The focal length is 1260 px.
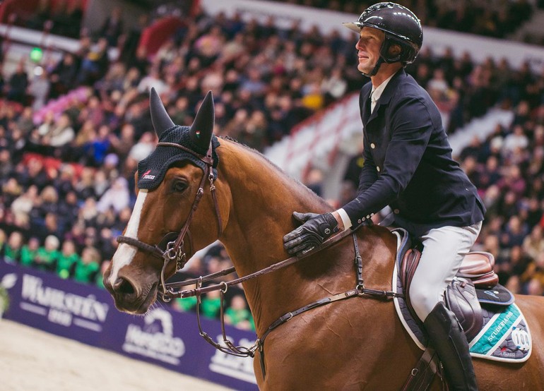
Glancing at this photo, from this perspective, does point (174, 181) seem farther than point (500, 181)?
No

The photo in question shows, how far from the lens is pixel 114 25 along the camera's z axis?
42.7m

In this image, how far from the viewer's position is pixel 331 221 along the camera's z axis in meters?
6.89

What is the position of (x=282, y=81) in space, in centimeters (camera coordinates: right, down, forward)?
(27, -285, 3145)

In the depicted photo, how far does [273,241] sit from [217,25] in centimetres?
3168

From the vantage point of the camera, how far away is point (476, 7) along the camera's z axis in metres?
35.7

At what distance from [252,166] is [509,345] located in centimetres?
182

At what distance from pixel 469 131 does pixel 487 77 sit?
136 cm

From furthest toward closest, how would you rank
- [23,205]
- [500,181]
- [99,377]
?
[23,205] → [500,181] → [99,377]

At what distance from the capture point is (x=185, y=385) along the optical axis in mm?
17281

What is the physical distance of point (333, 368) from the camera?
265 inches

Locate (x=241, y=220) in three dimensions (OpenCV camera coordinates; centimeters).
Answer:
(-18, 14, 722)

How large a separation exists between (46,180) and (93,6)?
1835 cm

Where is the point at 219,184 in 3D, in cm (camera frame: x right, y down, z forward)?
(-29, -6, 693)

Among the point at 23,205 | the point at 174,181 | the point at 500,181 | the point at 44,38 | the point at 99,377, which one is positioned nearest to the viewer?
the point at 174,181

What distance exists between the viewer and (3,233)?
24.9m

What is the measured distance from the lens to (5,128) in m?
34.5

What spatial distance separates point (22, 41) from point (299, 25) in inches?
433

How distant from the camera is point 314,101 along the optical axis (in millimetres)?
30687

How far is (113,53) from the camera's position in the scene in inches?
1612

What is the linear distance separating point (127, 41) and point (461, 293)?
34777 mm

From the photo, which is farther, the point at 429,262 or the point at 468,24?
the point at 468,24
